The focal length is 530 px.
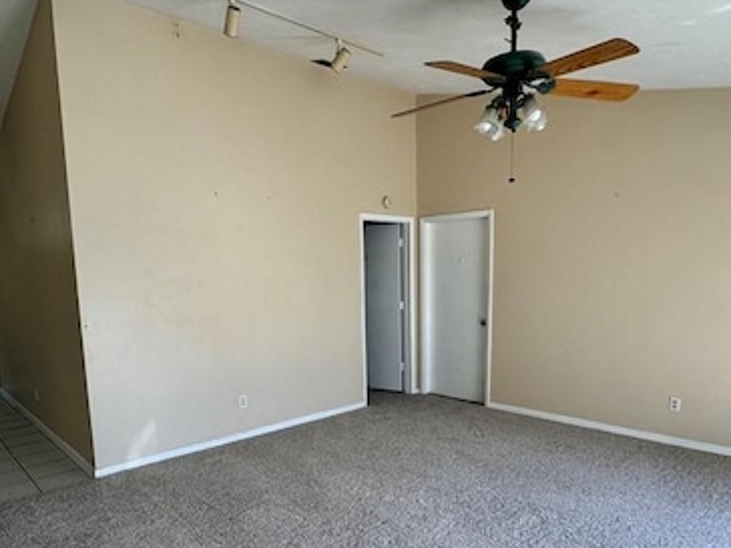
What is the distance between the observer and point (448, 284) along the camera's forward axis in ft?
19.1

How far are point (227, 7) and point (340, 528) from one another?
315cm

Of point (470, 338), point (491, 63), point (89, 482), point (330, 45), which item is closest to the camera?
point (491, 63)

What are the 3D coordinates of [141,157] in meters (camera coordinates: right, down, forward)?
(-1.61, -0.80, 3.83)

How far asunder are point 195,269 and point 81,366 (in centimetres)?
109

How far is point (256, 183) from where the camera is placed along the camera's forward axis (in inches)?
178

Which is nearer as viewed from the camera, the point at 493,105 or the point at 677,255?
the point at 493,105

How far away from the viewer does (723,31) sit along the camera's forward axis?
123 inches

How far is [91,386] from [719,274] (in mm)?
4621

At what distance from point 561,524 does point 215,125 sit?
368 centimetres

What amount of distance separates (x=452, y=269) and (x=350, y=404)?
1.79 metres

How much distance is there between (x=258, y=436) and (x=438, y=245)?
281 centimetres

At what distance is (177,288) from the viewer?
13.1ft

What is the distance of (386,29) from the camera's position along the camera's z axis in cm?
372

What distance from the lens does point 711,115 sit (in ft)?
13.7

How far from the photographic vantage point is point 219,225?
4.26 m

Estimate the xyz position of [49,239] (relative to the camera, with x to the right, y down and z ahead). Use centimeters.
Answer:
(-242, -24, 396)

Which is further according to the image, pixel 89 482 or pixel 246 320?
pixel 246 320

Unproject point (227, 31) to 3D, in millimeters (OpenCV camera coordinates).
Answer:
(-820, -1384, 3268)

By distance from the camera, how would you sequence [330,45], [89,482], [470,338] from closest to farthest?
[89,482] < [330,45] < [470,338]

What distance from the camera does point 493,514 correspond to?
3.05 metres

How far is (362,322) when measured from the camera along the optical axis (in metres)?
5.40

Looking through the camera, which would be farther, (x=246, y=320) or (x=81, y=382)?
(x=246, y=320)
